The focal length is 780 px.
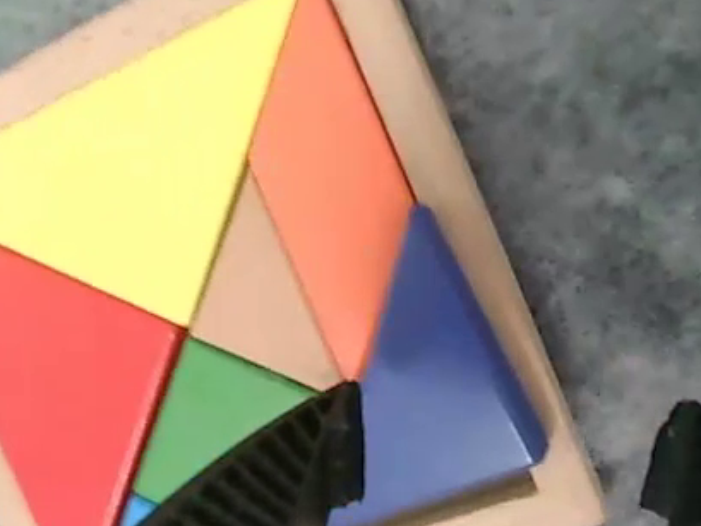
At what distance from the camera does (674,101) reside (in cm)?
13.1

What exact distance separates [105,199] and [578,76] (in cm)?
9.4

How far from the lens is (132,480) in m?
0.167

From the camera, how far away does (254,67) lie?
14.5cm

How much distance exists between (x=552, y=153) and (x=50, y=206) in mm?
100

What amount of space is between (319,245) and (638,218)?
58 millimetres

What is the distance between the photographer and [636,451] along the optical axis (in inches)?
5.62

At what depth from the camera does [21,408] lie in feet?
0.560

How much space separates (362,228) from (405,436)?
0.134 ft

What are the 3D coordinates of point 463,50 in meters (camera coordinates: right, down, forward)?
(0.021, -0.039, 0.141)

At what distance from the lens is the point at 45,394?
168 mm

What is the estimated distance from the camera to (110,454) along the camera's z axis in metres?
0.166

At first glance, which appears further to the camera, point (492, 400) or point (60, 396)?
point (60, 396)

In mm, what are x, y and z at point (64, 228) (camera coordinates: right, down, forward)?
(-57, -7, 161)

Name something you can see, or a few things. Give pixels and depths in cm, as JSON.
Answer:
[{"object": "tan triangle", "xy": [259, 286], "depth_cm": 15.2}, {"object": "green square", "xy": [220, 398], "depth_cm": 15.8}, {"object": "orange parallelogram", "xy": [331, 167], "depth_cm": 14.4}, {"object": "square wooden tray", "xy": [400, 98], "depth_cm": 13.9}, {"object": "large yellow triangle", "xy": [119, 167], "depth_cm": 15.6}, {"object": "dark blue triangle", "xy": [436, 372], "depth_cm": 14.5}]

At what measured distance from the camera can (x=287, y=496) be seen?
0.102 metres
